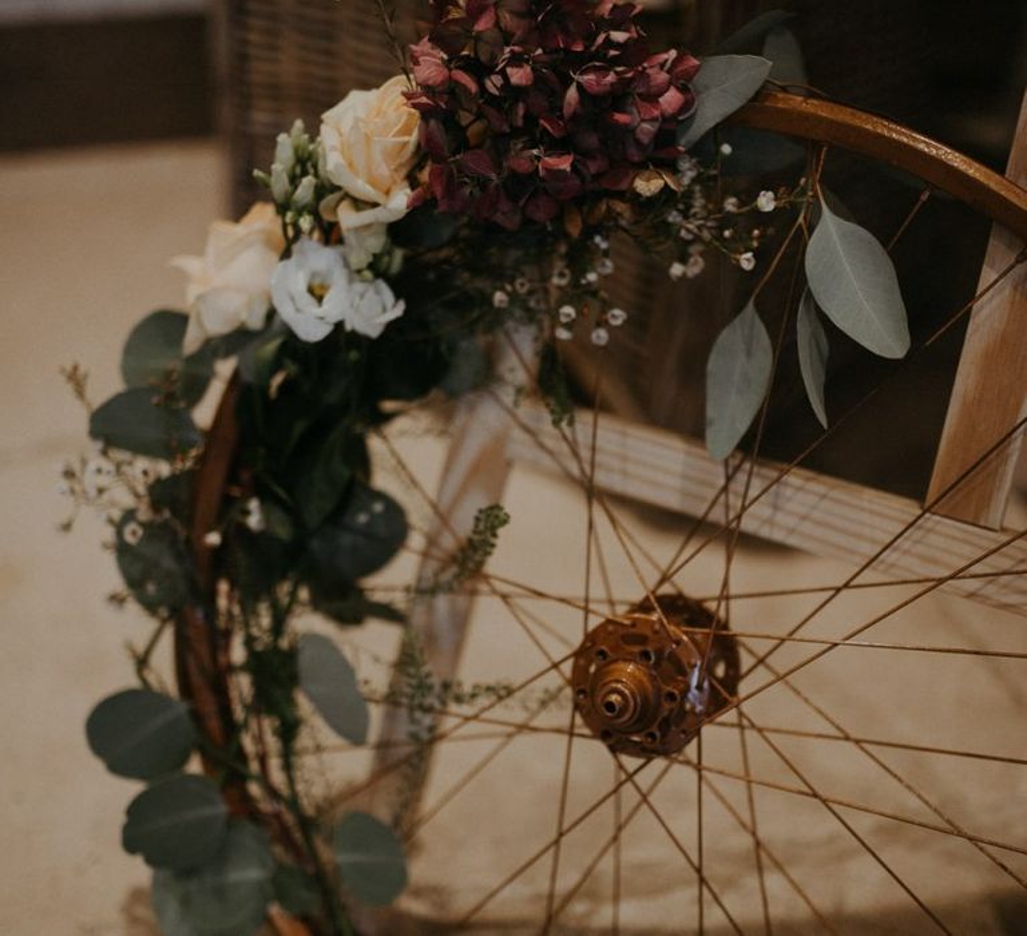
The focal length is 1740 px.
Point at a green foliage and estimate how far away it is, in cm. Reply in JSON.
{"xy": [856, 284], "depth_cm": 75.4}
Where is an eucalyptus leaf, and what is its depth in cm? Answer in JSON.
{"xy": [737, 380], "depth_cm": 80.6}
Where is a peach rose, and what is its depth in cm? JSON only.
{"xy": [372, 153], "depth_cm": 76.5}
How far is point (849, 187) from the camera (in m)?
0.842
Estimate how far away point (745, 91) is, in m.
0.749
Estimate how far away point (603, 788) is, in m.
1.110
